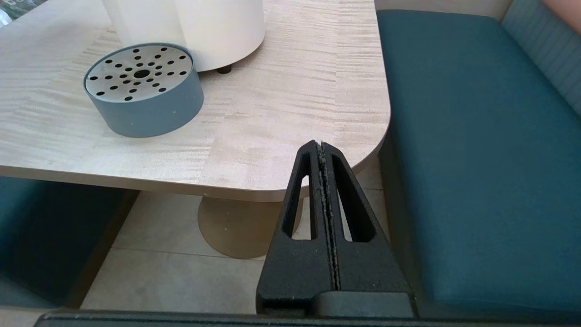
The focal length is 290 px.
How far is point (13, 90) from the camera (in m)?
0.395
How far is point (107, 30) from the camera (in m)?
0.507
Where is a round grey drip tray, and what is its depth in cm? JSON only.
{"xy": [143, 89], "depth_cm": 31.5}
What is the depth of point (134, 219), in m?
1.169
